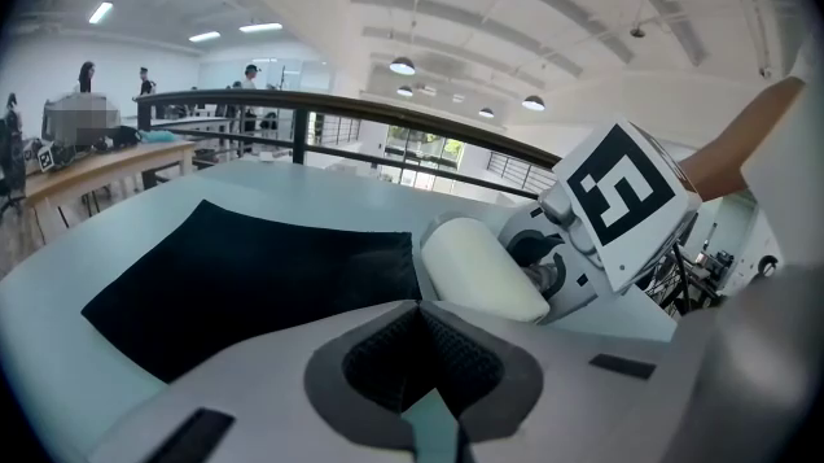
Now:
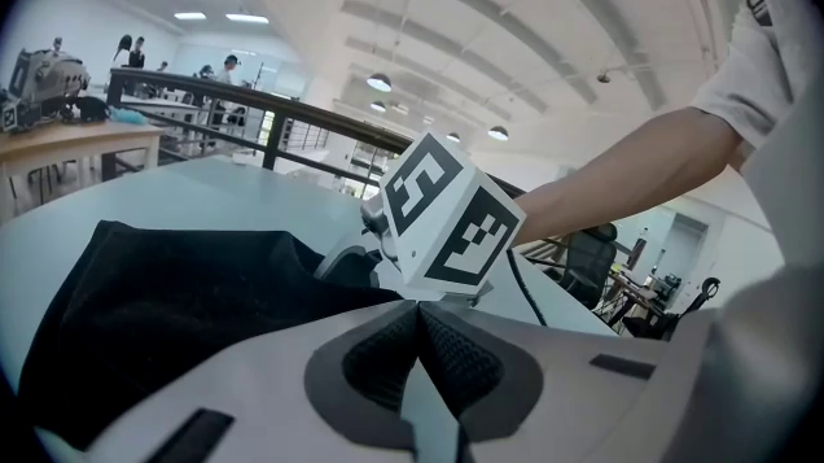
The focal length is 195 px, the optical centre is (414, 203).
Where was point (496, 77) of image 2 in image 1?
[523, 43]
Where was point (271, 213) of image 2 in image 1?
[297, 204]
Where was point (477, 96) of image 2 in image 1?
[506, 67]
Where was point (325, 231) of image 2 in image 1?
[352, 217]
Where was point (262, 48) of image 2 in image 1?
[281, 53]
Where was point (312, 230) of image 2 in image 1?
[338, 217]
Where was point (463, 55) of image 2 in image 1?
[484, 25]
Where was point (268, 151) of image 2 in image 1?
[296, 146]
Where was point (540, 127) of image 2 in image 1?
[578, 93]
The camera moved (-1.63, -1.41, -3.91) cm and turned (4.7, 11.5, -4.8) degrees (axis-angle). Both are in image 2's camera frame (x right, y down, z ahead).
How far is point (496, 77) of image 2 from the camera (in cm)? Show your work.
Match in image 1: (523, 43)
Lens distortion: too large to triangulate
Depth: about 410.2 cm
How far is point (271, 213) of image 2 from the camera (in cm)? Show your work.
Match in image 1: (297, 204)
Lens distortion: too large to triangulate
Depth: about 35.4 cm
